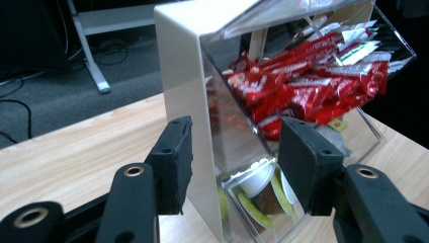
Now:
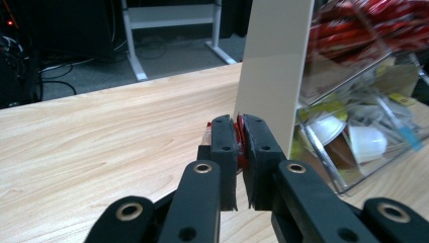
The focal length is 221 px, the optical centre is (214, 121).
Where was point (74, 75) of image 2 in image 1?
[26, 91]
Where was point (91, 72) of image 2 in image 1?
[46, 86]
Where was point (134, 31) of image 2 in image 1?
[88, 38]
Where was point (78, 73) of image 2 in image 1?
[31, 88]
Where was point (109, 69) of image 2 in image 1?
[67, 80]
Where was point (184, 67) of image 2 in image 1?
[148, 70]
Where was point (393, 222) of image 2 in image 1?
on the gripper
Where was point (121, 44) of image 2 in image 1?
[77, 51]
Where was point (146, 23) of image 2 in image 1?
[101, 28]
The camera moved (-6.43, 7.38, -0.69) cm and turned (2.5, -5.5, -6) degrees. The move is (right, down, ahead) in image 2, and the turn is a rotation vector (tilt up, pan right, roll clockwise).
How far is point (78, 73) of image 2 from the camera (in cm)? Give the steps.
Same point in image 1: (31, 88)
Lens distortion: small
Without the rotation = (31, 88) rotated by (-2.5, 5.5, 6) degrees = (69, 83)
Disparity in y = 83 - 73 = 10 px
Pixels from centre = 83 - 121 = -38 px
Depth = (focal length × move down - pixels from centre × move ahead) / disparity = (221 × 7.38 - (-38) × (-0.69)) / 10 = (1630.98 - 26.22) / 10 = 1604.76 / 10 = 160.5 cm
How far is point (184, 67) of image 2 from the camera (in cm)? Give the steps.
Same point in image 1: (148, 70)
Lens distortion: small
Without the rotation = (148, 70) rotated by (-2.5, 5.5, 6) degrees = (176, 76)
Disparity in y = 76 - 67 = 9 px, too small to triangulate
Depth ≈ 176.1 cm
